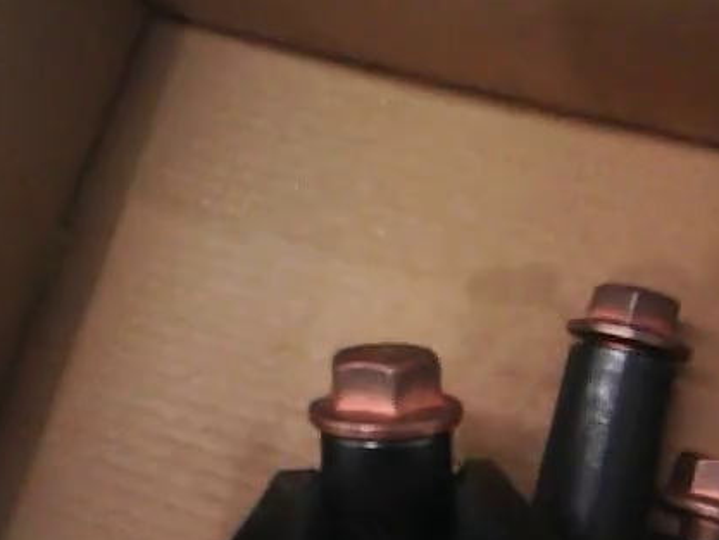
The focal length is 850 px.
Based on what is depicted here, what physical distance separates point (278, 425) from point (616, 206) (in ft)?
0.24

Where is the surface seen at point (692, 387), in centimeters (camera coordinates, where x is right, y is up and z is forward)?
(5.9, -2.1, 14.8)

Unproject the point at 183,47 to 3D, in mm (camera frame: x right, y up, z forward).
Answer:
(-36, 45, 176)

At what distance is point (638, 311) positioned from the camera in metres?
0.13

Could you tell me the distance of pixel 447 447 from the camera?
108mm

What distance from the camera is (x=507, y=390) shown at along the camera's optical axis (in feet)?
0.49

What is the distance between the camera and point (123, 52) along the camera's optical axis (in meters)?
0.17

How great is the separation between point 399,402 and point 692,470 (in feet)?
0.19

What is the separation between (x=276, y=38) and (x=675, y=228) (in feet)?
0.28

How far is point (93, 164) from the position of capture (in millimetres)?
171

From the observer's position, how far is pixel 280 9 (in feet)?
0.51

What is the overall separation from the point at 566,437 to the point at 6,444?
0.335 feet

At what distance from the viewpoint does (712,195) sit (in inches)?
6.11

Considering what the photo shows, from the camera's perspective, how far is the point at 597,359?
0.13m

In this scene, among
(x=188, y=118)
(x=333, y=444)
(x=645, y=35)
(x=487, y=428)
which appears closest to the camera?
(x=333, y=444)

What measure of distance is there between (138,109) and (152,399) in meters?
0.06

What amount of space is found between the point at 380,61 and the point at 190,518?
0.09 meters

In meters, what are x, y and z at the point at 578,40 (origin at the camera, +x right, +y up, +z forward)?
(0.034, 0.036, 0.134)

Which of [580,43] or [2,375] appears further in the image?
[2,375]

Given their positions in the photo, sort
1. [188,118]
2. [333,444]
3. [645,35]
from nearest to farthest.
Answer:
[333,444] → [645,35] → [188,118]

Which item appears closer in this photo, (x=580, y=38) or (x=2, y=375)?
(x=580, y=38)

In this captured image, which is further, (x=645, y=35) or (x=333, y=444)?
(x=645, y=35)

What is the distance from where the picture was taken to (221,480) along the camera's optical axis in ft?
0.50
